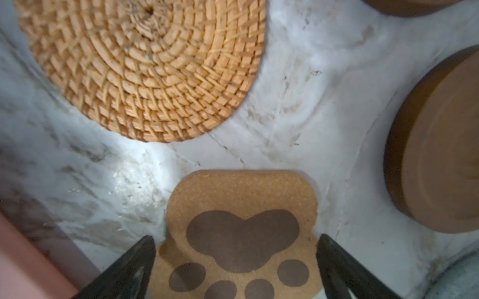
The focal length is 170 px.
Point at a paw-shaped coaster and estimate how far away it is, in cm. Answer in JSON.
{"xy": [238, 248], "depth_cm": 10.4}
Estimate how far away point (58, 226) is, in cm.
9.8
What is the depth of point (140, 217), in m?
0.101
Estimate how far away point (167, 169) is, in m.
0.096
